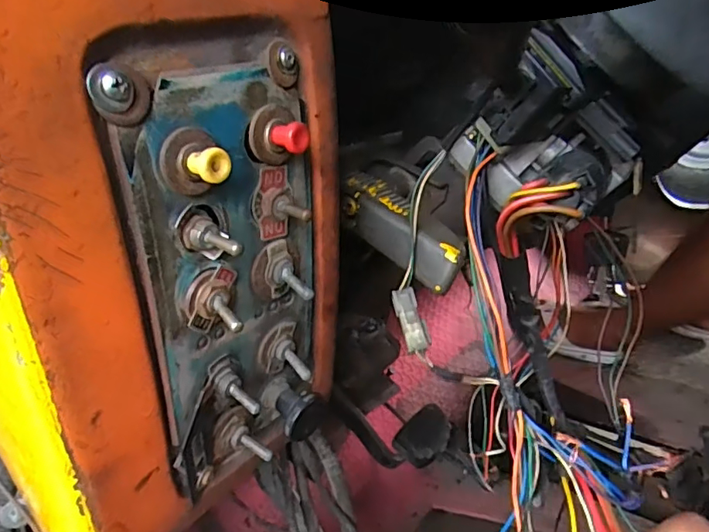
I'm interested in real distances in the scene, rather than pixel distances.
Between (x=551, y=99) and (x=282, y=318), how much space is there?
0.563 feet

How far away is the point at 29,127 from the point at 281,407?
184 mm

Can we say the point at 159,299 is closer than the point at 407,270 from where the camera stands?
Yes

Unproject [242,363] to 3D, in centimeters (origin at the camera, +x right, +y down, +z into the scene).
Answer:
(-5.6, 4.9, 26.5)

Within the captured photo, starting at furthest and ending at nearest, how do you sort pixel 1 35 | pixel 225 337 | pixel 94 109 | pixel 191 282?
1. pixel 225 337
2. pixel 191 282
3. pixel 94 109
4. pixel 1 35

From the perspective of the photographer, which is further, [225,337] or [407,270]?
[407,270]

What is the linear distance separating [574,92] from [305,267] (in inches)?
6.18

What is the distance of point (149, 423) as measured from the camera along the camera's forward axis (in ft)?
0.743

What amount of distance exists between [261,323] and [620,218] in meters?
1.327

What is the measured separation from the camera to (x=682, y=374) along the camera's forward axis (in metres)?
1.051

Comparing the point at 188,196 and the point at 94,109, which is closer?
the point at 94,109

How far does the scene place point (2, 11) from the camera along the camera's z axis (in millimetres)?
146

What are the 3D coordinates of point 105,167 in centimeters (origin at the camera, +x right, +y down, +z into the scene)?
(-8.5, -3.4, 18.1)

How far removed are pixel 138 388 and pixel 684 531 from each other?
0.707 ft

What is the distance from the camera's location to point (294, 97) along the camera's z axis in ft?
0.777

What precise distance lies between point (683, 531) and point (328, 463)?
0.301 meters

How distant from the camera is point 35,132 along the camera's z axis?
0.159m

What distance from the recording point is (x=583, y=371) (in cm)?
107.3

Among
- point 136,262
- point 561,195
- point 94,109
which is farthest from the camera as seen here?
point 561,195

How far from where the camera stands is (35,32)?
0.503 feet

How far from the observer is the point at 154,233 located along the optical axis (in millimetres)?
202

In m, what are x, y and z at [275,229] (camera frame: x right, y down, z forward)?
(-0.037, -0.017, 0.248)

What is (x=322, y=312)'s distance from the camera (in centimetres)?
30.2
